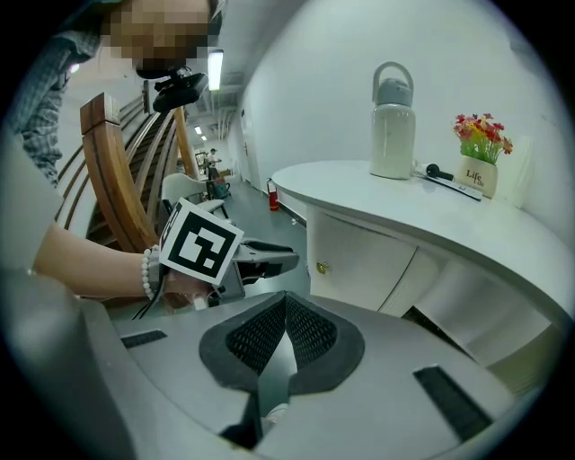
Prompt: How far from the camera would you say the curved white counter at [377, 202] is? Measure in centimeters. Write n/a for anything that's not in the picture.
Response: Roughly 11.9 cm.

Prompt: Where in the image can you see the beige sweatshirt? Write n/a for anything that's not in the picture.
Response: n/a

